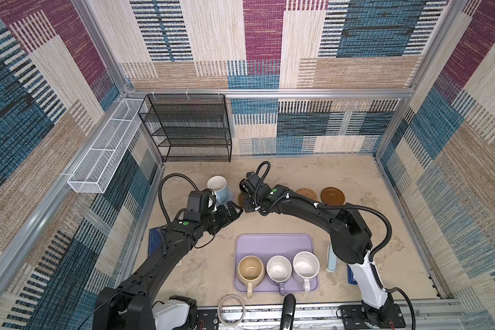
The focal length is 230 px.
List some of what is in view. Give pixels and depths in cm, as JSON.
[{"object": "beige ceramic mug", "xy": [251, 269], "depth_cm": 85.0}, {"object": "black barcode scanner", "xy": [288, 305], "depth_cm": 73.0}, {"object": "white coiled cable", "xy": [226, 296], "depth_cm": 77.7}, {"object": "white mug lilac handle", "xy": [281, 286], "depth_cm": 76.0}, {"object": "black wire mesh shelf", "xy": [185, 127], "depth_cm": 111.9}]
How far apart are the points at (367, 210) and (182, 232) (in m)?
0.45
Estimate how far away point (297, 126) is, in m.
1.13
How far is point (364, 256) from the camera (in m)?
0.57
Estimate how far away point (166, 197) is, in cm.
108.1
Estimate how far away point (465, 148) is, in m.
0.73
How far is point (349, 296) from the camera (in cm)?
80.1
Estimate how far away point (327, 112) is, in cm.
107.3
